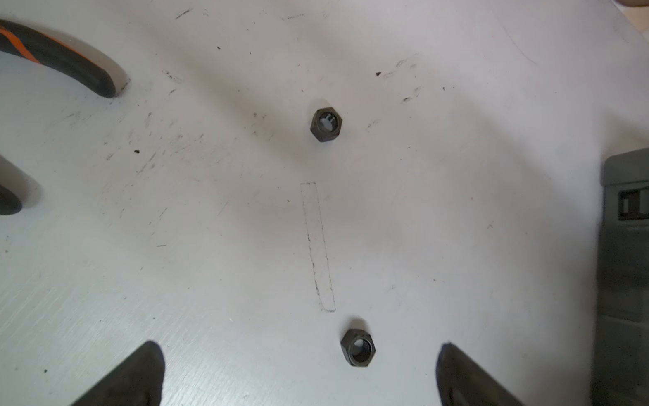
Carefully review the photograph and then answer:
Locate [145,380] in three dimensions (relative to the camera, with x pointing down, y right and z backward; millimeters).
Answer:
(51, -55, -80)

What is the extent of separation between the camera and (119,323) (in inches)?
6.21

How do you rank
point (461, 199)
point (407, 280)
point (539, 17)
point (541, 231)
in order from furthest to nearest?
point (539, 17) > point (541, 231) > point (461, 199) > point (407, 280)

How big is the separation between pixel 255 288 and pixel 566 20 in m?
0.409

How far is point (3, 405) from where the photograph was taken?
0.137 meters

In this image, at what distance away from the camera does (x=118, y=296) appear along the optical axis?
15.9cm

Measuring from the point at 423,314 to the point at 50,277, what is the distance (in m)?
0.254

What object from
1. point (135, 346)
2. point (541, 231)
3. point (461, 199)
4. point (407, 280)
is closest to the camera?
point (135, 346)

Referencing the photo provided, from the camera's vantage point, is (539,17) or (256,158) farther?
(539,17)

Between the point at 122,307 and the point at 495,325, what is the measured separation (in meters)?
0.285

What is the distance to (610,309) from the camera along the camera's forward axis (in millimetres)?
275

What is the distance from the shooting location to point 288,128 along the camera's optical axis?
205 millimetres

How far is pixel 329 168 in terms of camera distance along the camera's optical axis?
0.212 m

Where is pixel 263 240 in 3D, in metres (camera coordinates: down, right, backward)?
(0.025, -0.044, -0.191)

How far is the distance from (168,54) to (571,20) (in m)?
0.407

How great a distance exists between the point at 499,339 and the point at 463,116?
0.182 m

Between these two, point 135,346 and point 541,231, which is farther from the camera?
point 541,231

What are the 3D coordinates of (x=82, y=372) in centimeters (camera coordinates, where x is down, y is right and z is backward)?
(9.2, -14.1, -15.0)

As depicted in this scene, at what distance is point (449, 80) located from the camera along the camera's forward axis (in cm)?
25.9

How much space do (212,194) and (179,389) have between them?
0.380 feet

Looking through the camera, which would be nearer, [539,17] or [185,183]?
[185,183]

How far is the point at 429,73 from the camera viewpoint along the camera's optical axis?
25.3cm

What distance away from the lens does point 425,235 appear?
0.769ft
